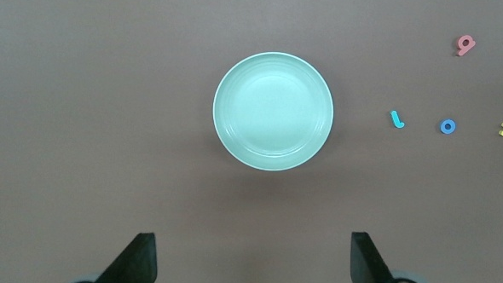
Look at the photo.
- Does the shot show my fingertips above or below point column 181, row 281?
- above
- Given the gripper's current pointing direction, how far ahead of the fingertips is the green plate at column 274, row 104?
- about 40.3 cm
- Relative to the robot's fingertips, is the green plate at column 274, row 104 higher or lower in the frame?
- higher
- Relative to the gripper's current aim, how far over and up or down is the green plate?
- 0.7 cm right / 4.4 cm up
